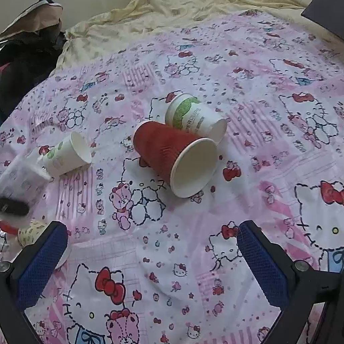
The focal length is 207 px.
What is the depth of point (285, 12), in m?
0.50
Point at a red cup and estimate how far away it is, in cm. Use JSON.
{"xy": [177, 156], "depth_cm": 24.4}
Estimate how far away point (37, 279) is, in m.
0.07
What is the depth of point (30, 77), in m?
0.89
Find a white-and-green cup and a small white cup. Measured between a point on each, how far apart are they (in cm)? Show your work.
White-and-green cup: at (194, 117), depth ≈ 29.6 cm
Small white cup: at (68, 156), depth ≈ 35.5 cm
Offset across the image ≈ 22.1 cm
Depth offset = 35.5 − 29.6 = 5.9 cm
Straight-line distance = √(offset across the image² + depth offset²) = √(22.1² + 5.9²) = 22.9 cm
